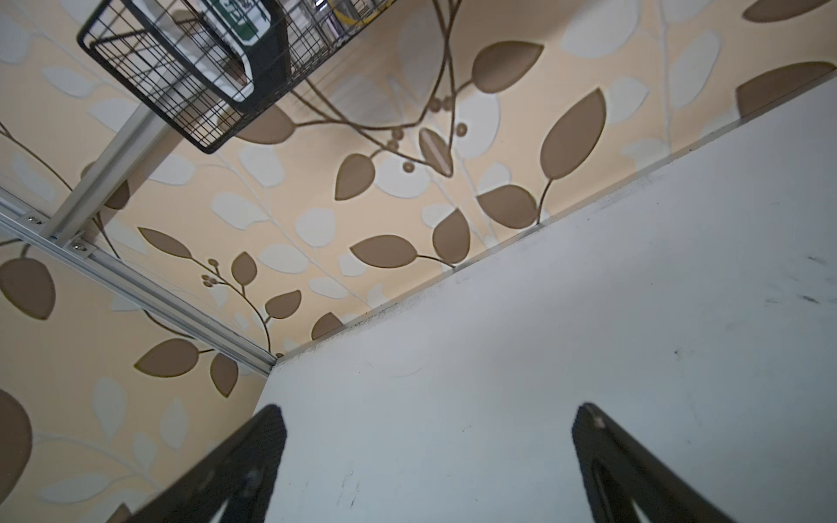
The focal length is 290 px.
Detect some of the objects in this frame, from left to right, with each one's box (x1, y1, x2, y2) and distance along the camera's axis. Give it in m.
- aluminum profile frame: [0, 188, 277, 377]; 0.578 m
- aluminum profile frame: [40, 105, 170, 246]; 0.378 m
- black wire basket: [77, 0, 395, 153]; 0.224 m

